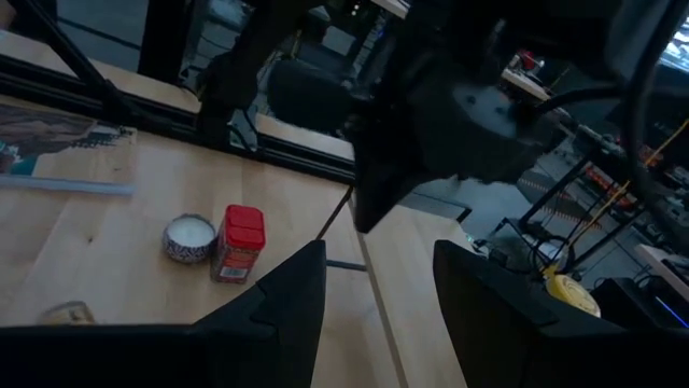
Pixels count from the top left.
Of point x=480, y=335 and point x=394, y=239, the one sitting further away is point x=394, y=239.
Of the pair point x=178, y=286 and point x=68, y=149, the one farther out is point x=68, y=149.
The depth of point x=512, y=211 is 322.9 cm.
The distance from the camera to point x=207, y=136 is 63.1 cm.
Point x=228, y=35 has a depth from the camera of 268.9 cm.
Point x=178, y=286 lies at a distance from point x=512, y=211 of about 330.4 cm.
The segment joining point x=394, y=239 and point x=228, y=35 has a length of 277.5 cm.
